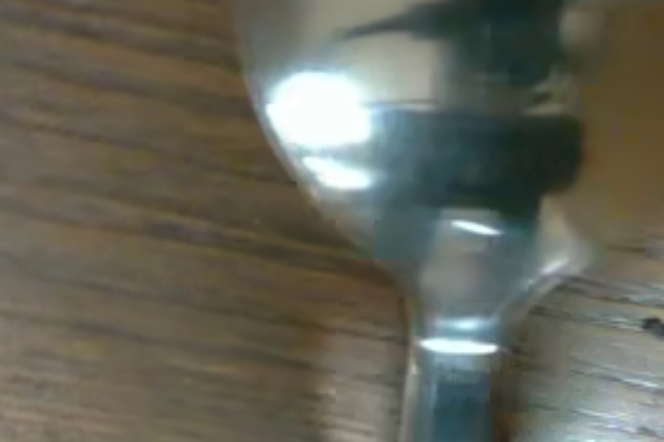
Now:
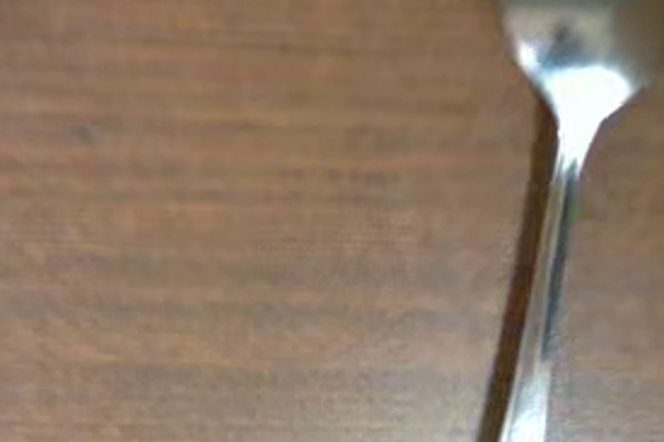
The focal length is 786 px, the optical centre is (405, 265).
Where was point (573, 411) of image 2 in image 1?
out of view
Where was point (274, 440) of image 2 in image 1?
out of view
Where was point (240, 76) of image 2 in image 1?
out of view
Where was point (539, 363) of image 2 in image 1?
out of view
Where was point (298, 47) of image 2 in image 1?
out of view
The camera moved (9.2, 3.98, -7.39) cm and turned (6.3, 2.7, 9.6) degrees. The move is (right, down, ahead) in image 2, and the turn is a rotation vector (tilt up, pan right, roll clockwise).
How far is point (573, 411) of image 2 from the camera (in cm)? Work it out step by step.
Same point in image 1: out of view, so can't triangulate
Depth by eye ≈ 18.3 cm
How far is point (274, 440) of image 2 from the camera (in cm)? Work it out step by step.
Same point in image 1: out of view, so can't triangulate
Depth by eye ≈ 17.9 cm
